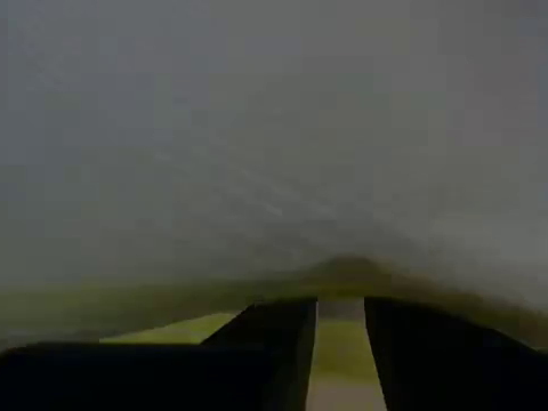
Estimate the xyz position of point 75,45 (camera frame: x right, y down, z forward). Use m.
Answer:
(-0.052, -0.043, 0.102)

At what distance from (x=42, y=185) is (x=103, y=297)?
0.113ft

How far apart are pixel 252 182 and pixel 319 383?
66mm

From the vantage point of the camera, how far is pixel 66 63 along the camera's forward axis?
0.336 feet

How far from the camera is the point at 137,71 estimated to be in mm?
104

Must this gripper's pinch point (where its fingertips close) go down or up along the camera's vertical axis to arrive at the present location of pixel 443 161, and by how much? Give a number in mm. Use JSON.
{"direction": "up", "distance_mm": 33}

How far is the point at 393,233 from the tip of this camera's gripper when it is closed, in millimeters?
22

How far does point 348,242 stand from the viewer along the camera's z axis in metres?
0.11

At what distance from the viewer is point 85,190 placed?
0.10 m

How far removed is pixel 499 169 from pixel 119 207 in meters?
0.12

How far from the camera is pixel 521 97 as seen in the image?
4.56 inches

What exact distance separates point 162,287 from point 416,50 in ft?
0.34

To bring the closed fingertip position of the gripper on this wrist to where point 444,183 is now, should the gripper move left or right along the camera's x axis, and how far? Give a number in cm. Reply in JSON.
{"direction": "right", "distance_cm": 3.6}

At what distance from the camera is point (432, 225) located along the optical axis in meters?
0.12

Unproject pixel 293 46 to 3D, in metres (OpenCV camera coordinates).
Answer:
(0.006, -0.046, 0.108)

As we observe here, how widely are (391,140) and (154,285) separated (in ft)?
0.27

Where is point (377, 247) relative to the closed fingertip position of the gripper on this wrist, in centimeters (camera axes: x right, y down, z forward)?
(1.3, -0.6, 0.6)

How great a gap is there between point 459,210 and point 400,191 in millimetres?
22

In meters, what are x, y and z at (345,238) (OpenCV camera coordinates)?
(0.022, 0.010, 0.113)

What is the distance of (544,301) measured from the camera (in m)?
0.12

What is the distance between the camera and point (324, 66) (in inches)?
4.29

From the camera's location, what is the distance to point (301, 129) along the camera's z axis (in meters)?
0.11
